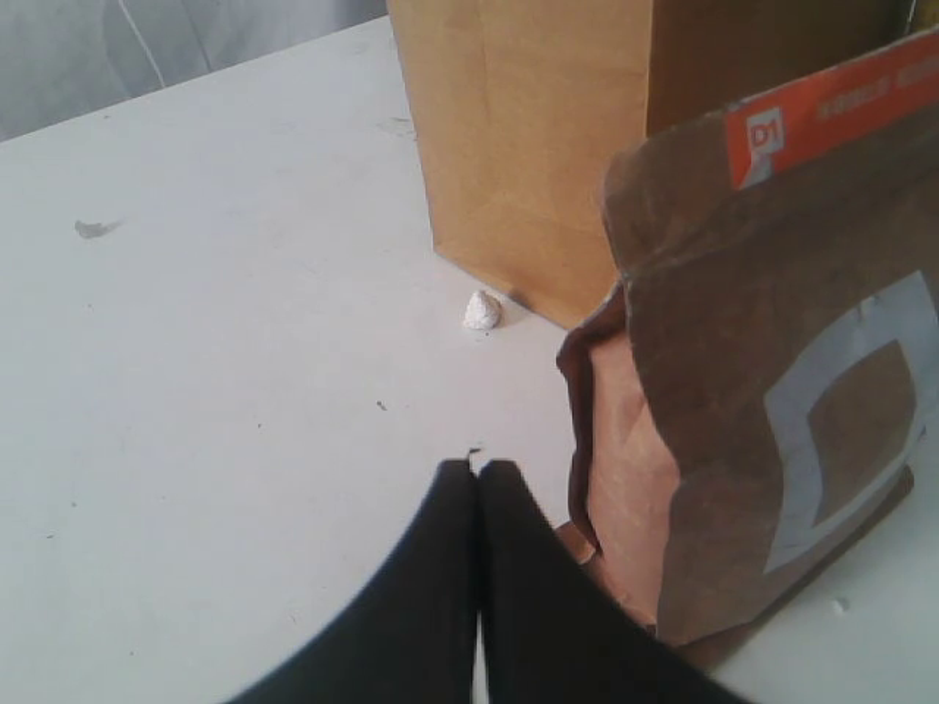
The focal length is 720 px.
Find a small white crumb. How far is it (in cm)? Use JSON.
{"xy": [484, 311], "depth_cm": 35.0}
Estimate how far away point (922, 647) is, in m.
0.220
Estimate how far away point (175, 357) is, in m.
0.376
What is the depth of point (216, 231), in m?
0.464
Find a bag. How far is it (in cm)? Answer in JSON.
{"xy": [754, 373], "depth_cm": 16.1}
